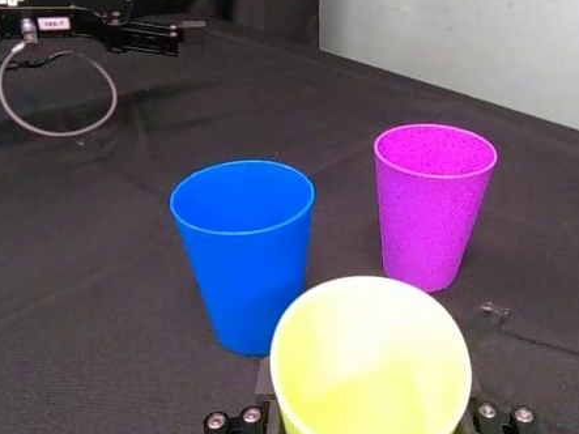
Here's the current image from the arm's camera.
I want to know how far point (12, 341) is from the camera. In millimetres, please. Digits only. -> 277
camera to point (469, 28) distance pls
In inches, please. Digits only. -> 31.2
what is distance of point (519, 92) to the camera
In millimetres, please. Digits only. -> 762
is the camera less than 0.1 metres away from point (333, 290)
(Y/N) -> N
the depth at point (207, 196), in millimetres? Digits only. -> 255
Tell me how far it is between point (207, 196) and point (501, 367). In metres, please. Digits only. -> 0.166
